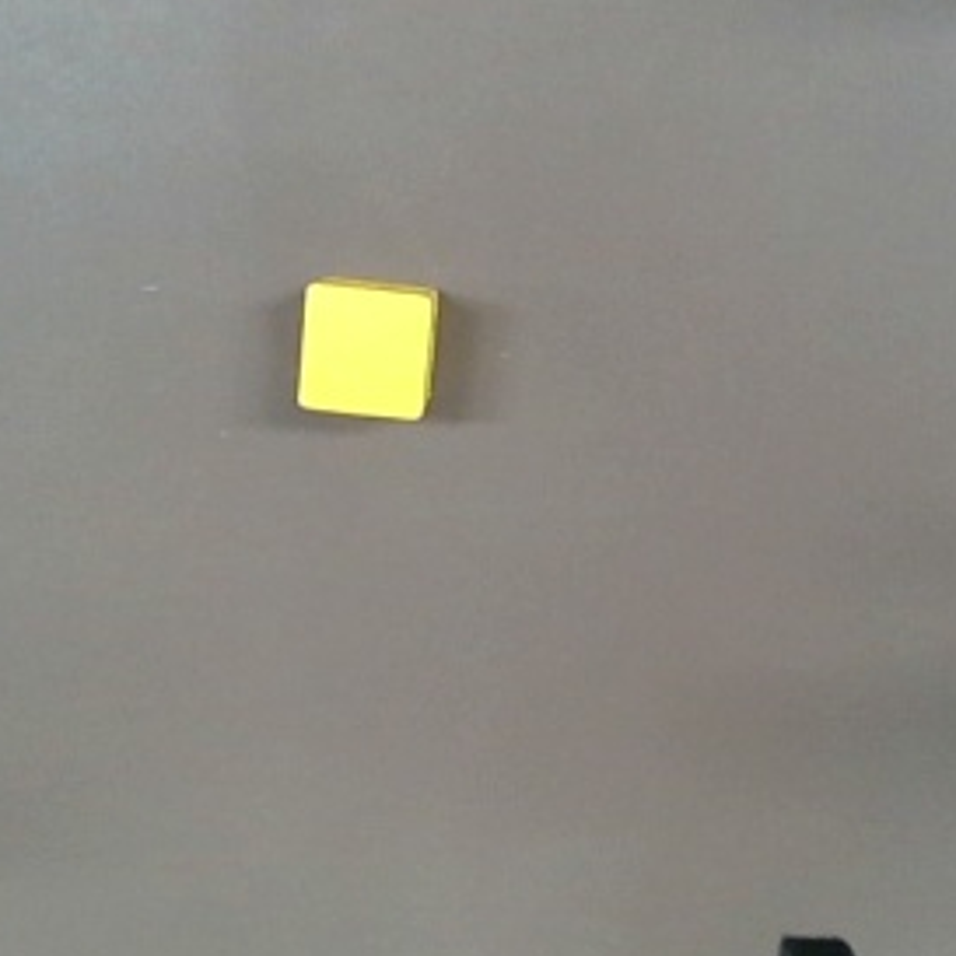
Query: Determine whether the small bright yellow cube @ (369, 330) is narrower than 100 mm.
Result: Yes.
